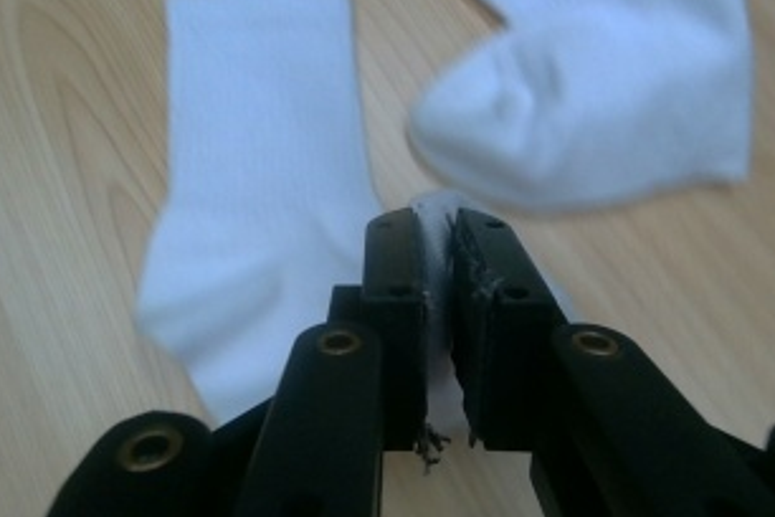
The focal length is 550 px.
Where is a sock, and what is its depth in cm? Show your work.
Pixel: (586, 112)
Endpoints: (449, 69), (750, 69)
Size in the image = 750 - 449 = 301 px
Physical size ~ 12.2 cm
Distance = focal length * physical size / size in the image = 550 * 12.2 / 301 = 22.3 cm
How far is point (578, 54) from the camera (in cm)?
21.2
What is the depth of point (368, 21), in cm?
22.7
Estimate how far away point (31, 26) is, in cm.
21.1
